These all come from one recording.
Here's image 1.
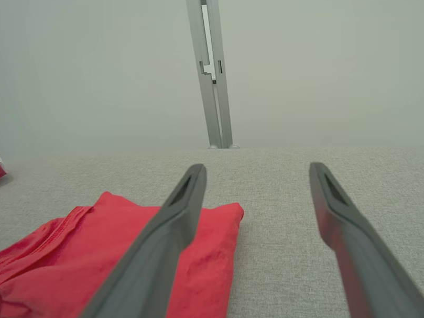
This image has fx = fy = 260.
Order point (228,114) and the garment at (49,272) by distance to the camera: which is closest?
The garment at (49,272)
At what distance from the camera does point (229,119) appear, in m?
0.800 metres
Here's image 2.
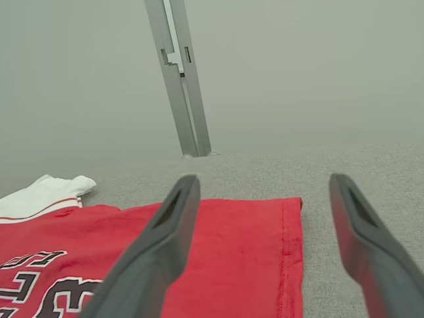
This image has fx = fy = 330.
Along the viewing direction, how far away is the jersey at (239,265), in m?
0.283 metres
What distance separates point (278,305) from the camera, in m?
0.242 metres
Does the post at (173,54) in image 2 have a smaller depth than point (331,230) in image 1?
No
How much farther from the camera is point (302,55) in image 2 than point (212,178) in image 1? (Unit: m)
0.297 metres
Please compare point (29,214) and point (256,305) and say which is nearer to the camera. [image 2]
Point (256,305)
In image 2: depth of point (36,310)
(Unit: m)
0.285 metres
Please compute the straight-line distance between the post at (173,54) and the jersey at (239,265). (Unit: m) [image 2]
0.585 metres
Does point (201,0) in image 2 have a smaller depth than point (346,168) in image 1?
No
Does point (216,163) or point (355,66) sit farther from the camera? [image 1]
Point (355,66)
